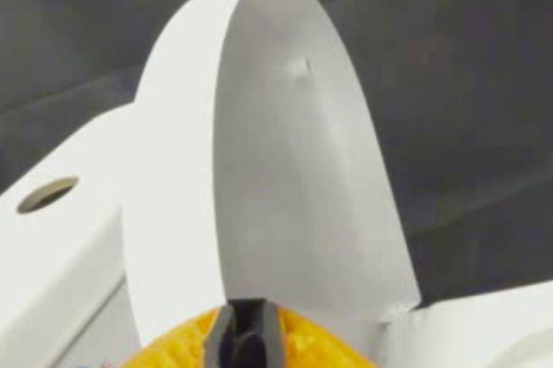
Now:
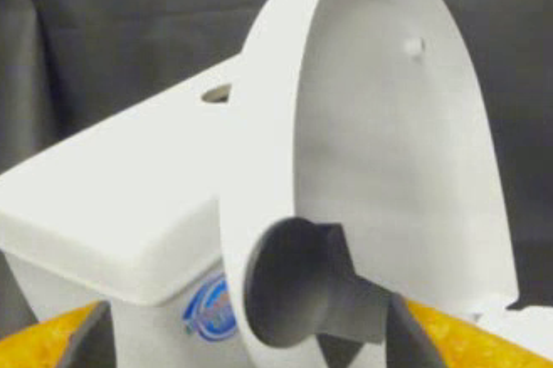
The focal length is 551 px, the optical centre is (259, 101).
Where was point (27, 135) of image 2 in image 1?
out of view
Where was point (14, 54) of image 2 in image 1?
out of view
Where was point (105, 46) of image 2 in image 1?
out of view
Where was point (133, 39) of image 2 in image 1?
out of view
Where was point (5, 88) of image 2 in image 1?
out of view
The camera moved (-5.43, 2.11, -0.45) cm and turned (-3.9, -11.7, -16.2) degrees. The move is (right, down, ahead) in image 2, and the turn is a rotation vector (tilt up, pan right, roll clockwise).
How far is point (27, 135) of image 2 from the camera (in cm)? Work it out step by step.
Match in image 1: out of view, so can't triangulate
Depth ≈ 56.1 cm
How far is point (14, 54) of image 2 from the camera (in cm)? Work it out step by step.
Match in image 1: out of view, so can't triangulate
Depth ≈ 57.1 cm
